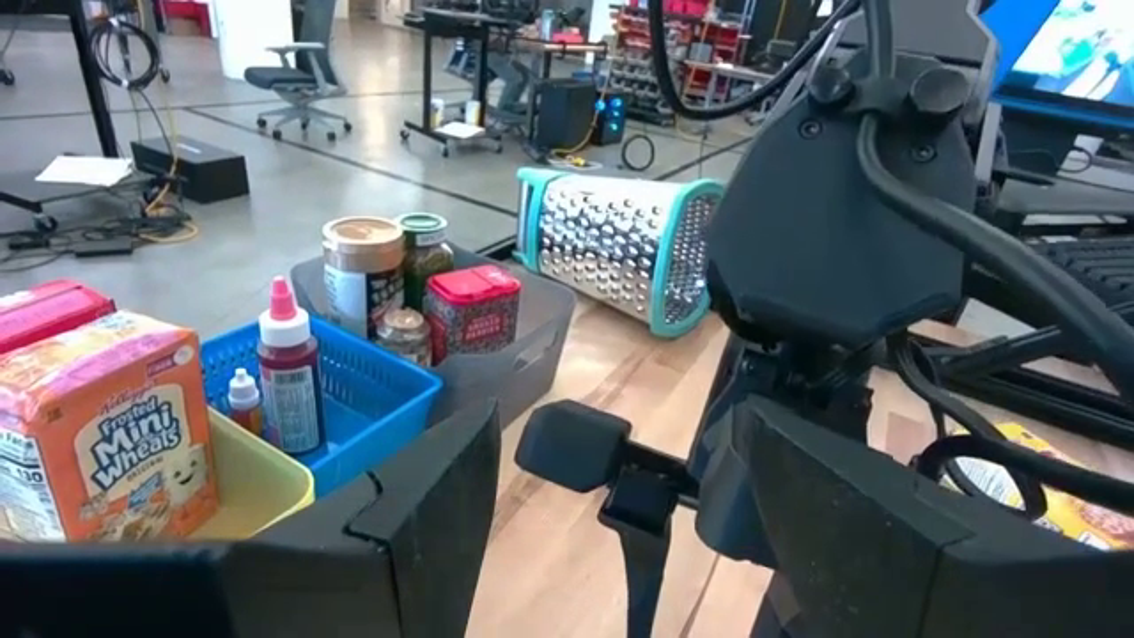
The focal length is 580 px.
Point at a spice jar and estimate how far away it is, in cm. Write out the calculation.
Location: (364, 241)
Edges: (325, 278), (401, 278)
Span in pixels = 401 - 325 = 76 px
Physical span ≈ 5.5 cm
Distance from the camera = focal length * physical span / span in pixels = 580 * 5.5 / 76 = 42.0 cm
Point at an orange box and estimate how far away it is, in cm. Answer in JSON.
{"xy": [108, 477], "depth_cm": 25.8}
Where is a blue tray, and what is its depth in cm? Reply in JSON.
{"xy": [380, 390], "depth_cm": 40.4}
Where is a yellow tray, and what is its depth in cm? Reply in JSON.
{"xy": [266, 484], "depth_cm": 30.7}
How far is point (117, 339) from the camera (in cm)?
25.5
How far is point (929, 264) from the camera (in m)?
0.138
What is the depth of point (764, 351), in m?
0.210
